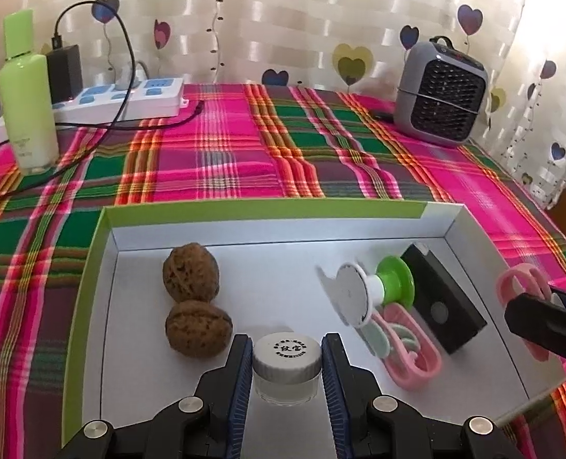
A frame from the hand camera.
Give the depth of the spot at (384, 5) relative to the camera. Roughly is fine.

40 cm

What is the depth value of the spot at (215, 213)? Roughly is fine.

17 cm

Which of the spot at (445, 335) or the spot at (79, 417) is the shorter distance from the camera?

the spot at (79, 417)

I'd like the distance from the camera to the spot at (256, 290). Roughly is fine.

17 cm

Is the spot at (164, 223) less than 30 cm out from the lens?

yes

